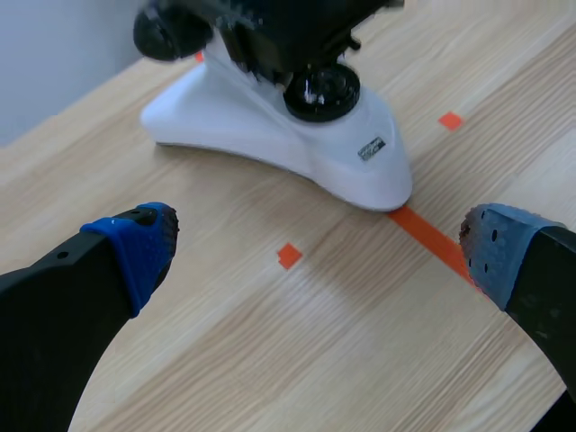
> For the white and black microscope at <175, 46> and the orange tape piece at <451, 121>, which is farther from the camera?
The farther one is the orange tape piece.
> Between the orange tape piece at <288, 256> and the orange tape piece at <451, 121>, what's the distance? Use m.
Close to 0.215 meters.
